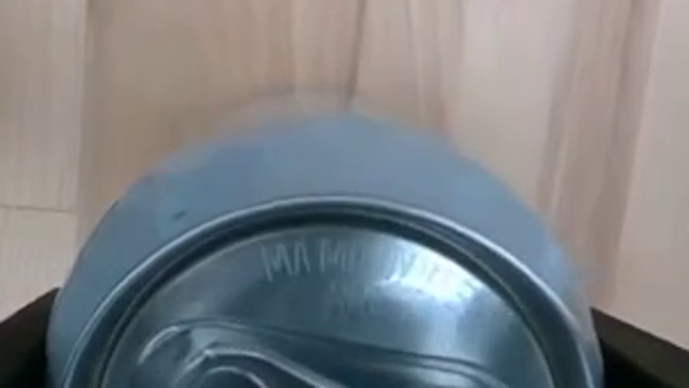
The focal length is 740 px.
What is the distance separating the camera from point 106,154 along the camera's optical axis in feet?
0.605

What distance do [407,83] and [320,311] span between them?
4.86 inches

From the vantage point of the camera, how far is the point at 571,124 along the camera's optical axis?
0.194m

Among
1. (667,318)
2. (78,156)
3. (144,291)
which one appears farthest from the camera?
(667,318)

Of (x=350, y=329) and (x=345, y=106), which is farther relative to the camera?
(x=345, y=106)

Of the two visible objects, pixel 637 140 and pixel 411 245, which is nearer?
pixel 411 245

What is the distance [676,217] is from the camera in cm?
20.2

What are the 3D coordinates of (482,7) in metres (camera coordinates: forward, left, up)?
(0.187, -0.033, 0.046)

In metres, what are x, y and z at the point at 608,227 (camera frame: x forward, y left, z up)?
(0.200, -0.066, -0.009)

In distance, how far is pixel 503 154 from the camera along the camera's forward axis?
19.4 cm

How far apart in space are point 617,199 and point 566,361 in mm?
129

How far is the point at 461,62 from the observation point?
0.189 meters

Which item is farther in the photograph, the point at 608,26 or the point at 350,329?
the point at 608,26

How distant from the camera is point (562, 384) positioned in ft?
0.261

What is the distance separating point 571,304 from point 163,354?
4.2cm

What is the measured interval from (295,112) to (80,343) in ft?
0.404

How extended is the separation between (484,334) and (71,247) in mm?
141

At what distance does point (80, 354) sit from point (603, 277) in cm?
16.2

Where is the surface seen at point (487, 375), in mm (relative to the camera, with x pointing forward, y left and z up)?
(77, -14, -18)

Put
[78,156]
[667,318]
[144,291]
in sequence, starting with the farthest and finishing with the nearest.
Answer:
[667,318] → [78,156] → [144,291]

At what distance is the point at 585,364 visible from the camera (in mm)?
80

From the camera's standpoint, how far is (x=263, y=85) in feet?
0.607

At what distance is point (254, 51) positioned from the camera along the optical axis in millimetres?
183
